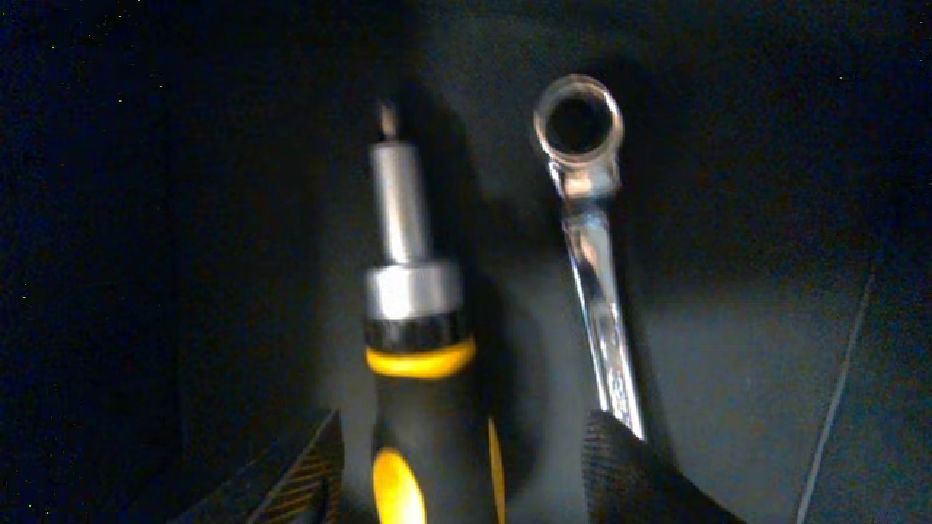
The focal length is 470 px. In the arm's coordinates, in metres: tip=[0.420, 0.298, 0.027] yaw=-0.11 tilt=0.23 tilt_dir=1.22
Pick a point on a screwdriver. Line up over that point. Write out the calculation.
Screwdriver: pixel (423, 379)
Going straight down, the gripper lands at: (459, 422)
Offset right in the picture ≈ -0.008 m
Offset up in the picture ≈ 0.010 m
Picture right, in the arm's axes = (cos(yaw), sin(yaw)) = (cos(-0.11), sin(-0.11)) = (0.994, -0.110)
Picture up, in the arm's axes = (-sin(yaw), cos(yaw)) = (0.110, 0.994)
Move = offset right × picture right + offset up × picture up = -0.008 × (0.994, -0.110) + 0.010 × (0.110, 0.994) = (-0.007, 0.011) m
Target = tip + move = (0.420, 0.298) + (-0.007, 0.011) = (0.413, 0.309) m
Length of the move = √((-0.007)² + 0.011²) = 0.013 m
Lined up before moving (within 0.02 m)? 0.013 < 0.02, so yes
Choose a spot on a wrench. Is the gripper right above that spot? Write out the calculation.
Wrench: pixel (597, 277)
Going straight down, the gripper lands at: (459, 422)
Offset right in the picture ≈ 0.033 m
Offset up in the picture ≈ 0.027 m
Picture right, in the arm's axes = (cos(yaw), sin(yaw)) = (cos(-0.11), sin(-0.11)) = (0.994, -0.110)
Picture up, in the arm's axes = (-sin(yaw), cos(yaw)) = (0.110, 0.994)
Move = offset right × picture right + offset up × picture up = 0.033 × (0.994, -0.110) + 0.027 × (0.110, 0.994) = (0.036, 0.023) m
Target = tip + move = (0.420, 0.298) + (0.036, 0.023) = (0.456, 0.321) m
Length of the move = √(0.036² + 0.023²) = 0.043 m
Lined up (within 0.02 m)? 0.043 ≥ 0.02, so no
